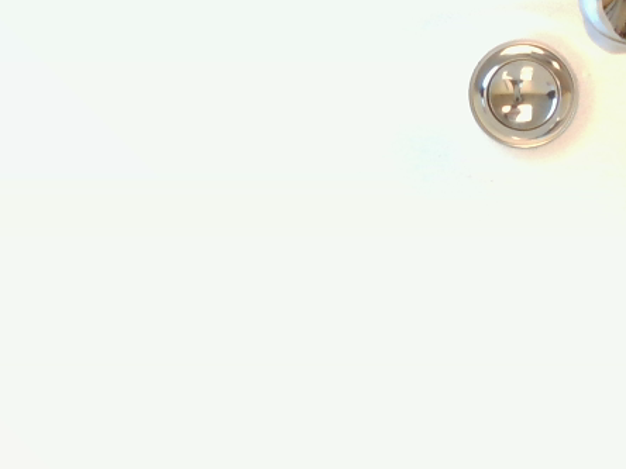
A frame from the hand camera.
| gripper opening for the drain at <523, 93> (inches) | 1.9 |
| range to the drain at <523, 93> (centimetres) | 39.5 |
